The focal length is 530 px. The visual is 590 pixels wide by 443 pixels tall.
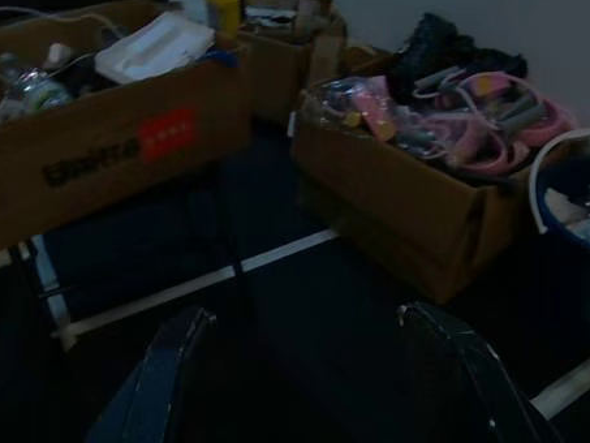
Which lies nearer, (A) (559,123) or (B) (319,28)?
(A) (559,123)

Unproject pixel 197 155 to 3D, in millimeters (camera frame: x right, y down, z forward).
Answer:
(-156, -104, 853)

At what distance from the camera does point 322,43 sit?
1.492m

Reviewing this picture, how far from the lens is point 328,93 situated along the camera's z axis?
1121mm

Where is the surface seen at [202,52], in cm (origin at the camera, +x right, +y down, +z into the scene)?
(-14.5, -26.2, 84.5)

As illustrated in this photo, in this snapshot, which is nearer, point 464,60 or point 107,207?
point 107,207

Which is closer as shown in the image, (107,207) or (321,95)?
(107,207)

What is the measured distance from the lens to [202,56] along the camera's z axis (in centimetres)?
84.4

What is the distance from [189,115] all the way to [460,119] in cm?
53.5

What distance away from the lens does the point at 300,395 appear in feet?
3.124

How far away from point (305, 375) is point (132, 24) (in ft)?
2.347

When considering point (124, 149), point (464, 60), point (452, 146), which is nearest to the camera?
point (124, 149)

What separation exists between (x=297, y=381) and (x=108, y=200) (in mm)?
472

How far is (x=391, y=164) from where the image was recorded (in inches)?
41.01

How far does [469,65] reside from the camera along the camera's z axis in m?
1.198

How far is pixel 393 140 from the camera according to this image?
3.471ft

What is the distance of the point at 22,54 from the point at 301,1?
0.897 meters

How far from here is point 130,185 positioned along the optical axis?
79.4cm

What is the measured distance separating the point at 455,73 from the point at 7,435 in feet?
3.686

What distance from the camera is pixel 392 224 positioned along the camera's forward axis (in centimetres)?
109.7

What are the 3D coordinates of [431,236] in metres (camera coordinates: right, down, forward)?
(0.261, 0.030, 1.036)

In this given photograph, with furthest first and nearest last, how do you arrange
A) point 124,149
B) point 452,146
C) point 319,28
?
point 319,28 → point 452,146 → point 124,149

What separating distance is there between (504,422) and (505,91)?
1.121 m
